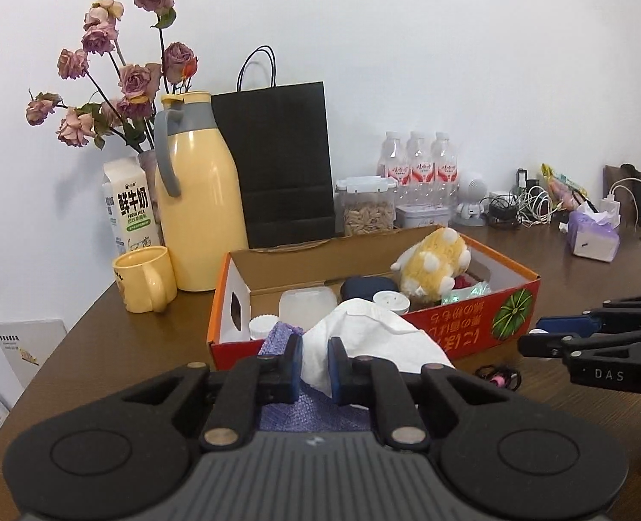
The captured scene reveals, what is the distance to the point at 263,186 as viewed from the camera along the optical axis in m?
0.59

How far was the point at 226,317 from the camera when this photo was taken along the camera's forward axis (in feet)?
0.96

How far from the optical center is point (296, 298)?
35.4 centimetres

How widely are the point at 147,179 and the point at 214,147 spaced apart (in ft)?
0.59

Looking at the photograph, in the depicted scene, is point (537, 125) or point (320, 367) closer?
point (320, 367)

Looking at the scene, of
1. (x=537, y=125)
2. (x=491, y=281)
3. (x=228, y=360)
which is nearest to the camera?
(x=228, y=360)

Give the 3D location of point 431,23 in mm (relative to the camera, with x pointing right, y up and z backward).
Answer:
(277, 588, -598)

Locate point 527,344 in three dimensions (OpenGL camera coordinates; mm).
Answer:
(158, -63, -201)

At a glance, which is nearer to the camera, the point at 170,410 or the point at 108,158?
the point at 170,410

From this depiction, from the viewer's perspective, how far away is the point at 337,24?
583 millimetres

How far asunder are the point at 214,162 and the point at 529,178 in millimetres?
843

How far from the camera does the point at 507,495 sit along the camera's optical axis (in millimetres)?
36

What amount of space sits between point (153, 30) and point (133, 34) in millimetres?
52

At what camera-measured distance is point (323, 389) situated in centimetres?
13.1

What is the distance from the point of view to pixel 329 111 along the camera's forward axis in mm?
656

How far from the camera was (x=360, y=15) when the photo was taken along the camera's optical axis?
0.58 metres

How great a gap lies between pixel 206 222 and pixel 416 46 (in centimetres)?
63.0
